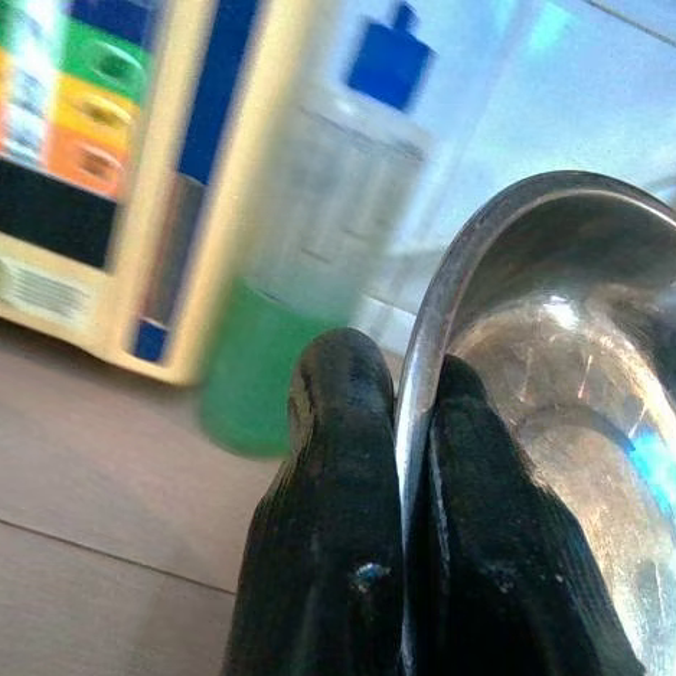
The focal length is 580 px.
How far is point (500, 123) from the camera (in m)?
0.393
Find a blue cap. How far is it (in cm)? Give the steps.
Location: (391, 61)
Opposite edges: (363, 40), (426, 66)
Span in pixels = √((426 - 363)² + (66 - 40)²) = 68 px
True span ≈ 2.7 cm
Depth = focal length · true span / span in pixels = 580 · 2.7 / 68 = 23.0 cm
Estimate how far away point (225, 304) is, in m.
0.259
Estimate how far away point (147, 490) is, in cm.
24.2
